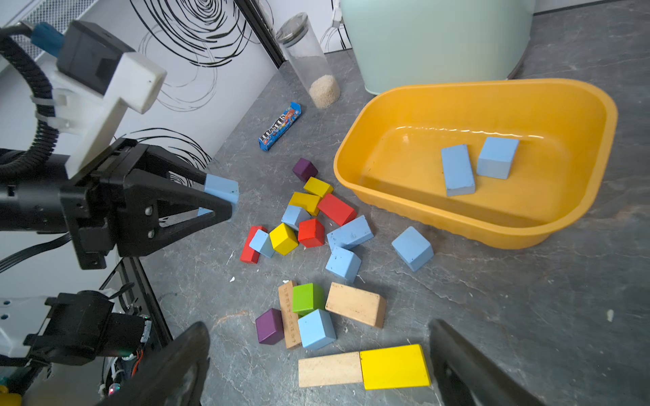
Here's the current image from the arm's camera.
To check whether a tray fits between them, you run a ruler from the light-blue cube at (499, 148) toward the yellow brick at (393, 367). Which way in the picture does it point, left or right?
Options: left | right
left
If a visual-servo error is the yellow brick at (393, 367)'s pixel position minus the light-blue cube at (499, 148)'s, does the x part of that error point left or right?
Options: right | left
left
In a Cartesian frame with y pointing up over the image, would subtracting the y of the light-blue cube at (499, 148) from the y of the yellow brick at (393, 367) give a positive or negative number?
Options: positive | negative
negative
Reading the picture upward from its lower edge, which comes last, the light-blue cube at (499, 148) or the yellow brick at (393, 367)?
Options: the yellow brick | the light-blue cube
the light-blue cube
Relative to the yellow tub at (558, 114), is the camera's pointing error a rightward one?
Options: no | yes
no
